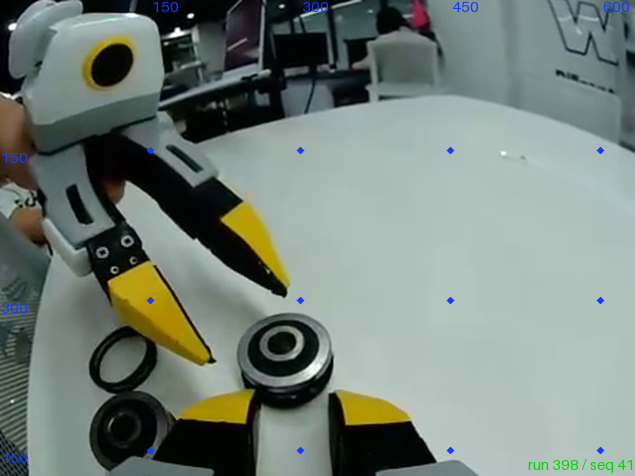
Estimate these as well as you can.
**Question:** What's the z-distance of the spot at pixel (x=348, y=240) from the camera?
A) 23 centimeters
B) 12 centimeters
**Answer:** A) 23 centimeters

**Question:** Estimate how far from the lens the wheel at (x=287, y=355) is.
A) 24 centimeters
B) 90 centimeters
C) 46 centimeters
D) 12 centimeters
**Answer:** D) 12 centimeters

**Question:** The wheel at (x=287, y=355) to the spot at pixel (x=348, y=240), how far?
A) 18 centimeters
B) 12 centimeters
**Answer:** B) 12 centimeters

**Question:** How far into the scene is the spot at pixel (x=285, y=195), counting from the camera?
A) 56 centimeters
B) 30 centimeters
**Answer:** B) 30 centimeters

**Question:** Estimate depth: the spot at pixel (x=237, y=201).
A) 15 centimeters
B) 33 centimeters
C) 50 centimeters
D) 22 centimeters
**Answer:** A) 15 centimeters

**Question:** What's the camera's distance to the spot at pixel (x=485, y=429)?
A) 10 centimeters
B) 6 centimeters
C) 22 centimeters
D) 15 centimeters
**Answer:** A) 10 centimeters

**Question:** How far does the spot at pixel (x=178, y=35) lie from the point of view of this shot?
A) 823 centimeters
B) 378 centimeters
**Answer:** B) 378 centimeters

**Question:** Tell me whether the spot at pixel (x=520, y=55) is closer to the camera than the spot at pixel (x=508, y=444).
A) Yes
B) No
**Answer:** B) No

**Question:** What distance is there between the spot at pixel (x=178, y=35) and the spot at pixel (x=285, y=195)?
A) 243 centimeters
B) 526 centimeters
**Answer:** B) 526 centimeters

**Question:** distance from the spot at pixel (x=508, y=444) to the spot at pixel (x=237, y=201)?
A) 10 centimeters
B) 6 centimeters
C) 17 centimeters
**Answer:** C) 17 centimeters

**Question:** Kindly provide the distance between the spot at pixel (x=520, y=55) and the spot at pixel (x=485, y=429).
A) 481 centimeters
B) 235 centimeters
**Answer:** B) 235 centimeters

